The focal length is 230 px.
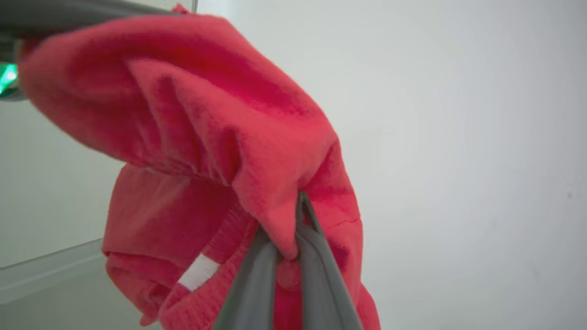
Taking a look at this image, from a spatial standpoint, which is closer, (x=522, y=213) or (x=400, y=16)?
(x=522, y=213)

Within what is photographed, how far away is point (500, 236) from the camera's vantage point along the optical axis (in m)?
0.462

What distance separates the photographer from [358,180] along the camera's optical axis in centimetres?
63.3

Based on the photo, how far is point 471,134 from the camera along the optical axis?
46.4 centimetres

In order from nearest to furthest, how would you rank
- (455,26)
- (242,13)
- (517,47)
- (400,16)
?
(517,47) → (455,26) → (400,16) → (242,13)

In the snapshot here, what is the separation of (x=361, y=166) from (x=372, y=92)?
0.193 metres

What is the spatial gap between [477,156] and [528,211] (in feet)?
0.480

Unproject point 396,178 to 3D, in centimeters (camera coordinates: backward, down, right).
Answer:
(-57.2, -0.9, 26.6)

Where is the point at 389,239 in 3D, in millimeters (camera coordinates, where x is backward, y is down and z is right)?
(-610, 155, 264)

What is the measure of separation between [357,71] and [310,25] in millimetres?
204

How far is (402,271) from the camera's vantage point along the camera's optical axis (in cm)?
60.3

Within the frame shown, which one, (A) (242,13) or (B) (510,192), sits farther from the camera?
(A) (242,13)

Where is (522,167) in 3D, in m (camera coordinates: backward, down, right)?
(-0.423, -0.030, 0.455)

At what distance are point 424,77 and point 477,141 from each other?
181 millimetres

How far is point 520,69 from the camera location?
398 millimetres

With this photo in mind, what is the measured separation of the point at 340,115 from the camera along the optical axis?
2.075 feet

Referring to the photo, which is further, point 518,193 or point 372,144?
point 372,144

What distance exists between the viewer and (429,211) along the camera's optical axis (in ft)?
1.771

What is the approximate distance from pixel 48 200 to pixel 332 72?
79.6 centimetres

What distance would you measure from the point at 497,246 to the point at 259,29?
0.898m

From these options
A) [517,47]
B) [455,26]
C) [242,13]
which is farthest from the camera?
[242,13]

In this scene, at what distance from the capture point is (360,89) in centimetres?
58.7

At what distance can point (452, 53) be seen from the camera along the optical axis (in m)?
0.458
